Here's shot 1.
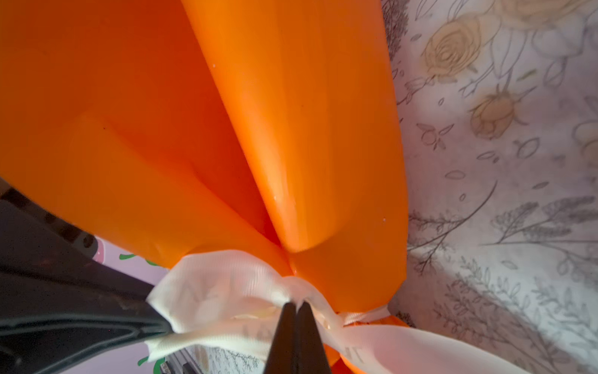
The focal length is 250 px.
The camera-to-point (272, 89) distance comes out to 9.3 cm.
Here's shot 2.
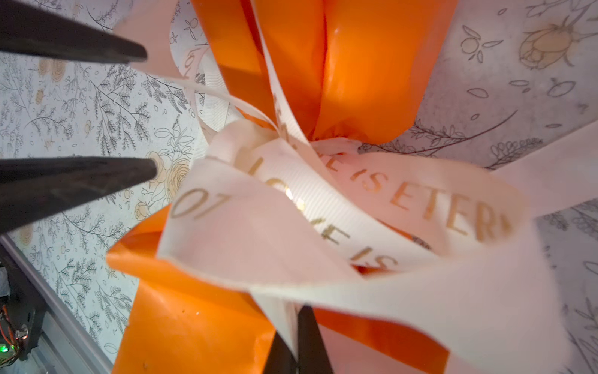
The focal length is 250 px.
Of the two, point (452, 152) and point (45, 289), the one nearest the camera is point (452, 152).
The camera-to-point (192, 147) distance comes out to 20.7 cm.
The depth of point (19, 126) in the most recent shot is 34.7 cm.
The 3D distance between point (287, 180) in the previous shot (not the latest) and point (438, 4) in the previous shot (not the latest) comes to 12.4 cm.
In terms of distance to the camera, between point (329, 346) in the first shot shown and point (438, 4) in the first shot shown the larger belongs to point (438, 4) in the first shot shown.
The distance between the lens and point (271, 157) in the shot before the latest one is 10.2 cm.
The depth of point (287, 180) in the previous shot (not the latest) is 10.4 cm.
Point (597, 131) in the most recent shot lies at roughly 10.6 cm from the camera.
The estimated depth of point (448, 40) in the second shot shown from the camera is 12.9 cm.
